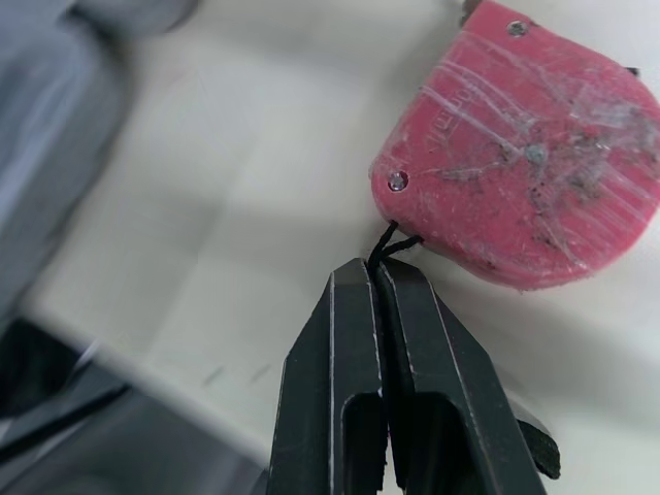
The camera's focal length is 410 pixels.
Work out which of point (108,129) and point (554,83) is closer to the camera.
point (554,83)
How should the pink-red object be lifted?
Hold it firmly by the sides of its casing and avoid tugging hard on the thin cord.
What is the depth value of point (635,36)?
9.9 centimetres
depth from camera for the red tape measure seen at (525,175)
8.2 centimetres
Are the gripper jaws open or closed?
Closed, or very nearly
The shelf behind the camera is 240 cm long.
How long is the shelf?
240 cm
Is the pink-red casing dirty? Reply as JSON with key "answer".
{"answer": "yes"}
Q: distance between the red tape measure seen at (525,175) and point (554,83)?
2.2 centimetres
